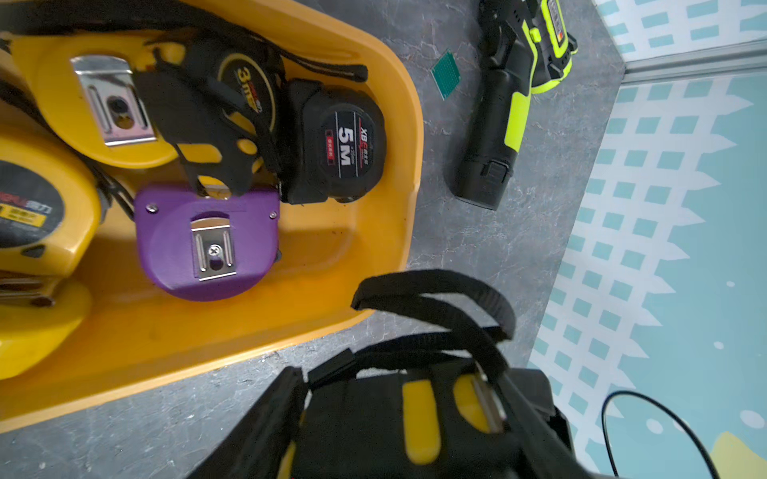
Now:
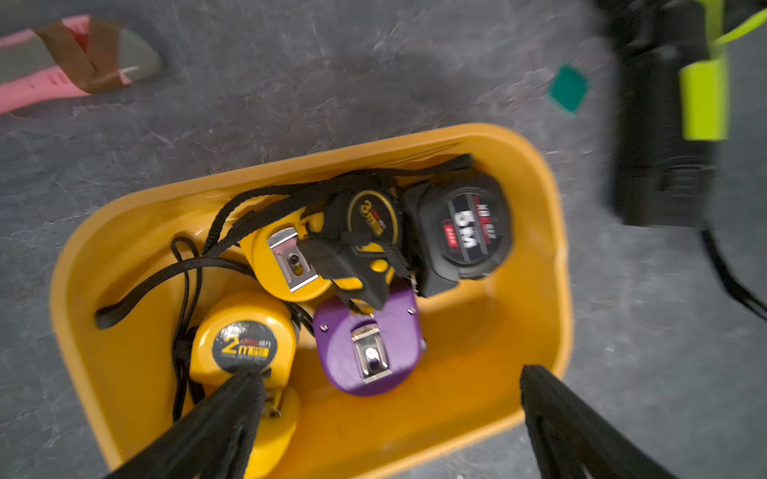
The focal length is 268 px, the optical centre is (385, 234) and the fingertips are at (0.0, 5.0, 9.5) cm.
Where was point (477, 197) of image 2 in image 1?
[362, 120]
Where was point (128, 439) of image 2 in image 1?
out of view
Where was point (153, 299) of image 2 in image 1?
out of view
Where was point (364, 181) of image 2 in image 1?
[247, 41]
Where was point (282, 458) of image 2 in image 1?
[47, 357]
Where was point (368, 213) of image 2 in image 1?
[244, 83]
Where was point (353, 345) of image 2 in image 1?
[192, 236]
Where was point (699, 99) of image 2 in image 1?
[515, 118]
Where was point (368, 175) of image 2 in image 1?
[254, 38]
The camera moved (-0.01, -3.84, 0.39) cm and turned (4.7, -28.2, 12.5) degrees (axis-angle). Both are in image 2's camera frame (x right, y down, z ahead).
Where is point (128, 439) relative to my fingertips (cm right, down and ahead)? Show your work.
Same point in image 1: out of view, so can't triangulate
Depth ~ 13.0 cm
Right of the camera ~ -12.5 cm
Down from the camera ~ 9.4 cm
Offset = (right, down, depth) - fingertips = (-12.5, 9.4, 13.0) - (0.0, 5.0, 9.5) = (-12.5, 4.4, 3.5) cm
Would closing now pinch that exact spot? no
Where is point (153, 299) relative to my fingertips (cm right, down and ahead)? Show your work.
Same point in image 1: out of view, so can't triangulate
Depth ~ 16.1 cm
Right of the camera ~ -14.0 cm
Down from the camera ~ 3.7 cm
Offset = (right, down, depth) - fingertips = (-14.0, 3.7, 16.1) - (0.0, 5.0, 9.5) = (-14.0, -1.3, 6.6) cm
Would closing now pinch that exact spot? no
